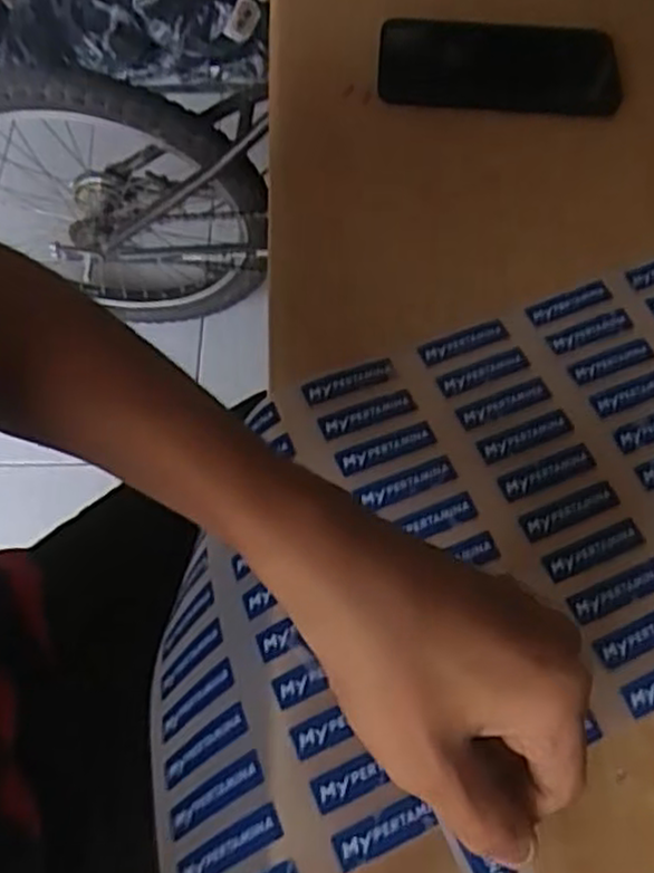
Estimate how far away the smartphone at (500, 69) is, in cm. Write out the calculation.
Edge pixels: (377, 63), (622, 78)
True size parallel to the image plane ≈ 16.2 cm
Apparent size = √((622 − 377)² + (78 − 63)²) = 245 px
Focal length ≈ 790 px
Depth = focal length × true size ÷ apparent size = 790 × 16.2 ÷ 245 = 52.2 cm
